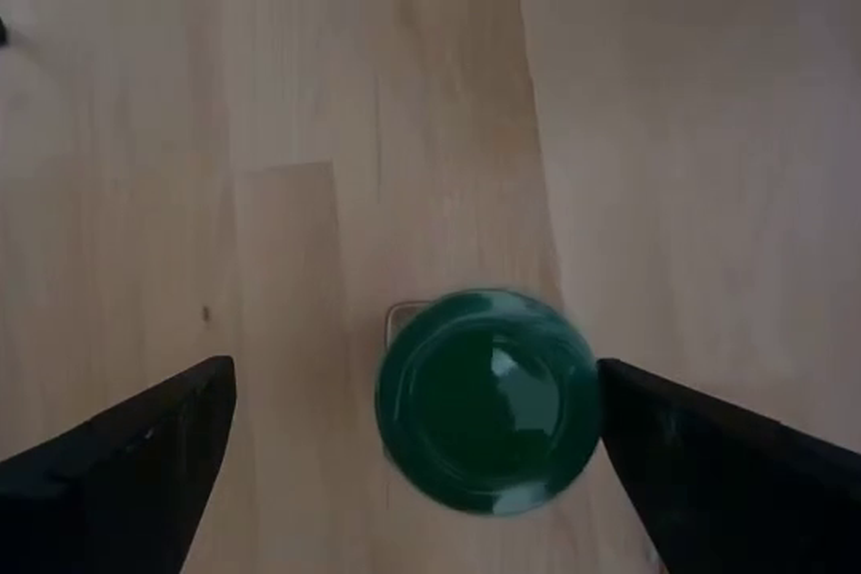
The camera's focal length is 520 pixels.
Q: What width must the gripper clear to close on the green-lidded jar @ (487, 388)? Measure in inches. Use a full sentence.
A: A grasp on the green-lidded jar @ (487, 388) requires a jaw opening of about 1.6 inches.
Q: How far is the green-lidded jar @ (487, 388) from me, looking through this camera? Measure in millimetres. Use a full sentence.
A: The camera is separated from the green-lidded jar @ (487, 388) by 95 millimetres.
